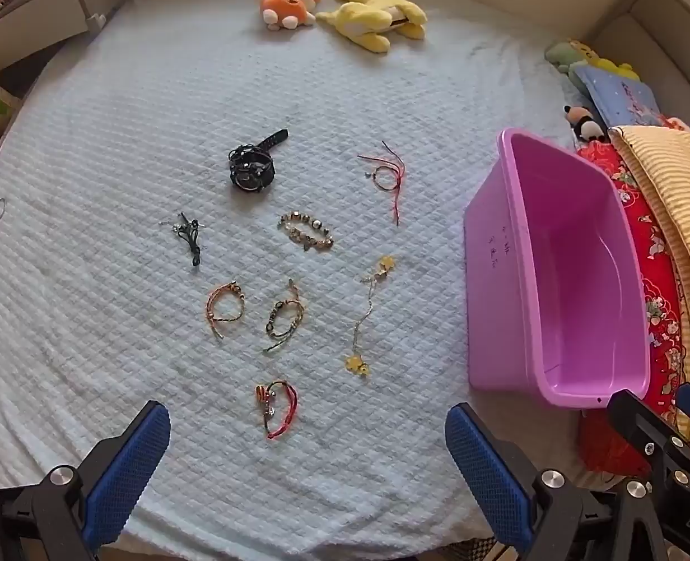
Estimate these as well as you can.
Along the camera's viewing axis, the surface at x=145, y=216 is 18.7 inches out.
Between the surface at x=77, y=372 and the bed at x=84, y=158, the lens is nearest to the surface at x=77, y=372.
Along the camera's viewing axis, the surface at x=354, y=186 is 21.5 inches out.
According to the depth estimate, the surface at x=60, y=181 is 18.3 inches from the camera.
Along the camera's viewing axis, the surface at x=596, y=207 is 18.4 inches out.
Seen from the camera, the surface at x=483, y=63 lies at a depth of 29.8 inches.
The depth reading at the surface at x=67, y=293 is 16.3 inches.
